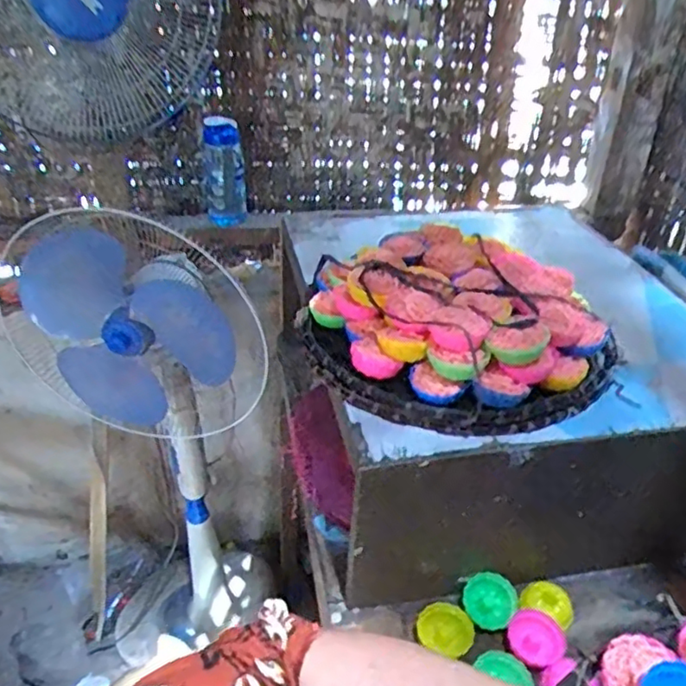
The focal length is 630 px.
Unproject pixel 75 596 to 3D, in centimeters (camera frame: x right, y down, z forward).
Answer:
(-64.3, 61.0, 151.2)

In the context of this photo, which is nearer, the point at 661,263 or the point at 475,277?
the point at 475,277

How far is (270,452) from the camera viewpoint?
149.3cm

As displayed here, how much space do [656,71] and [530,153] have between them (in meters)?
0.267

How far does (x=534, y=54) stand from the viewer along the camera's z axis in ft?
3.995

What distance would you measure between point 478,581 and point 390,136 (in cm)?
89.9

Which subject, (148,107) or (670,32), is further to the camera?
(670,32)

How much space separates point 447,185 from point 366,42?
0.336 meters

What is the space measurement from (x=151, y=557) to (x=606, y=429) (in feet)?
4.255

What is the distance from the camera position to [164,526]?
62.62 inches

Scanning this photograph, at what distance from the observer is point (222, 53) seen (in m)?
1.116

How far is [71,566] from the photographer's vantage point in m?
1.629

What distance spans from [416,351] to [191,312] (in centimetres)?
42.5

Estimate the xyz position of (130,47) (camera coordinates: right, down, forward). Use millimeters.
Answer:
(-313, -435, 926)

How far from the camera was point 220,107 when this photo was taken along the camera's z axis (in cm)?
123.7

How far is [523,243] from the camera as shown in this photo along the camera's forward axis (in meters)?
1.042

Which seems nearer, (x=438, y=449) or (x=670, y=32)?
(x=438, y=449)

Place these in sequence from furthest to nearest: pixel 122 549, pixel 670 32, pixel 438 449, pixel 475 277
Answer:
1. pixel 122 549
2. pixel 670 32
3. pixel 475 277
4. pixel 438 449

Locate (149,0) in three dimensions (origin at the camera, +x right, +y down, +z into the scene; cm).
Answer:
(-31.7, -56.3, 103.3)

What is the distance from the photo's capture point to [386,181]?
1340 millimetres

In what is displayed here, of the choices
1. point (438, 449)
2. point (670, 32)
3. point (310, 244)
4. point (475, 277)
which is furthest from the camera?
point (670, 32)

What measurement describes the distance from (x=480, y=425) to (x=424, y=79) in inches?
33.63

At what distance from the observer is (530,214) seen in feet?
3.680
